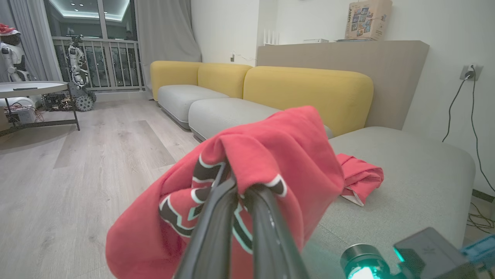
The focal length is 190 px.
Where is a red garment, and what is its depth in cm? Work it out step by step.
Location: (363, 174)
Opposite edges: (347, 199), (363, 161)
Size in the image = √((363 - 347)² + (199 - 161)²) = 41 px
Physical size ≈ 10.8 cm
Distance from the camera = focal length × physical size / size in the image = 190 × 10.8 / 41 = 50.0 cm
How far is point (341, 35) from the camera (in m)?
1.69
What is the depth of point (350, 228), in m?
0.43
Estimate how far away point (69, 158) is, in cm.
131.6
